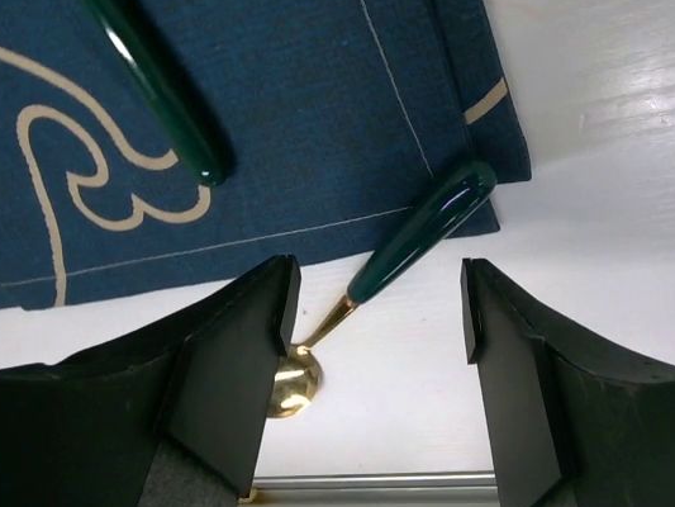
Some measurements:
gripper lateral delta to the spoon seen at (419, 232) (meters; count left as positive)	-0.013
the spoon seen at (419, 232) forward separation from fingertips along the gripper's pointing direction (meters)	0.022
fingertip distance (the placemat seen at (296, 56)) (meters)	0.070
